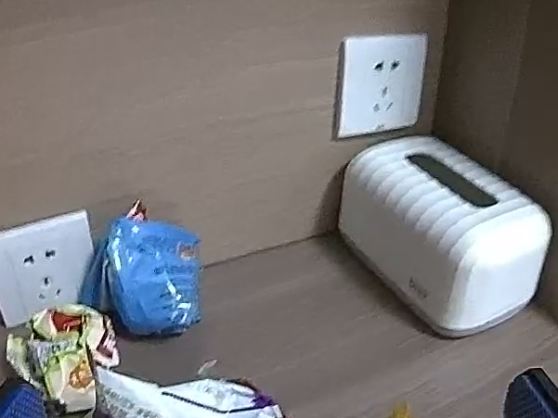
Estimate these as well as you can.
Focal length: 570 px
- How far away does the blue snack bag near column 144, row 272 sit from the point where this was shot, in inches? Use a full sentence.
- From the viewpoint of this photo, the blue snack bag near column 144, row 272 is 15.0 inches away.
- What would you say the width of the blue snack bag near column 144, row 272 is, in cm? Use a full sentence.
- To grasp the blue snack bag near column 144, row 272, the gripper must open about 8.0 centimetres.
